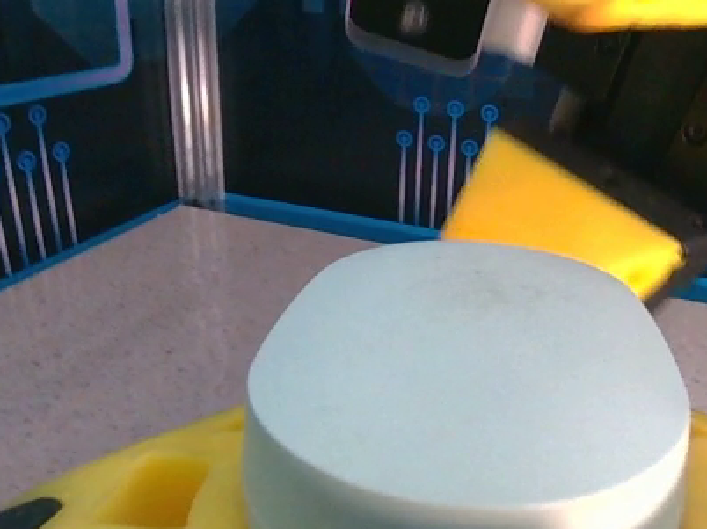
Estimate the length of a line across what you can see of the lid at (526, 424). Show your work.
Physical size ≈ 3.5 cm
Opposite edges: (249, 419), (689, 428)
Apparent size = √((689 − 249)² + (428 − 419)²) = 440 px
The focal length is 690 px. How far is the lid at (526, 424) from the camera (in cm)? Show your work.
Distance from the camera = focal length × physical size / apparent size = 690 × 3.5 / 440 = 5.5 cm
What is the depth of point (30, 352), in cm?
47.8
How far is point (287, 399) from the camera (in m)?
0.054
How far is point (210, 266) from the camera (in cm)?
62.4
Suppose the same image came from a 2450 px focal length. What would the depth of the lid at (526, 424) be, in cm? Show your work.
Distance from the camera = focal length × physical size / apparent size = 2450 × 3.5 / 440 = 19.5 cm
